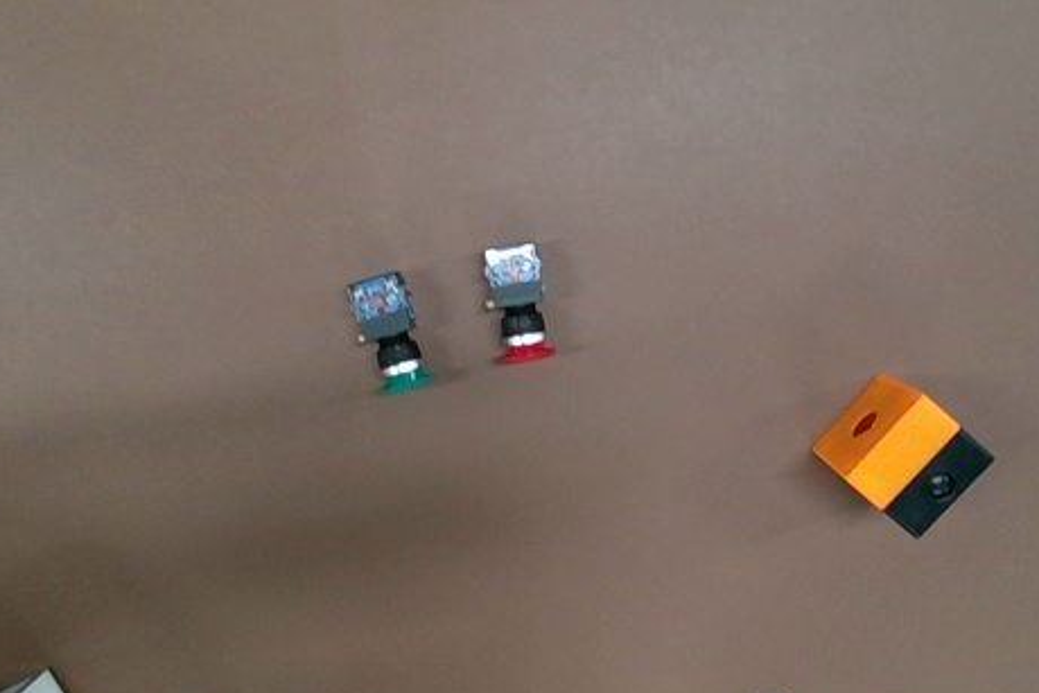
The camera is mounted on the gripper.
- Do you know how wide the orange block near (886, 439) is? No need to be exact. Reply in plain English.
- Around 71 millimeters, I'd say.
